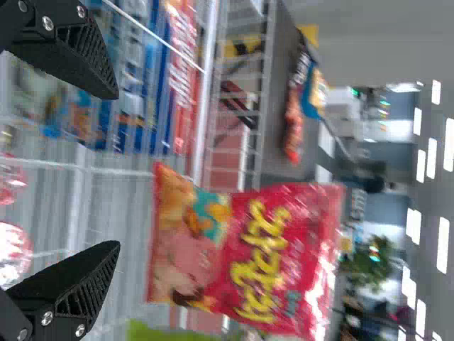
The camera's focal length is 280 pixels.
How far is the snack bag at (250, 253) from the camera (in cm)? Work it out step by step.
Actual size ≈ 20.4 cm
Opposite edges: (152, 241), (335, 264)
Size in the image = √((335 - 152)² + (264 - 241)²) = 184 px
Distance = focal length · actual size / size in the image = 280 · 20.4 / 184 = 31.0 cm
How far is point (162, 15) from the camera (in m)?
0.373
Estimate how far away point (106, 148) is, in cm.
38.7
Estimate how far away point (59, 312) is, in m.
0.098
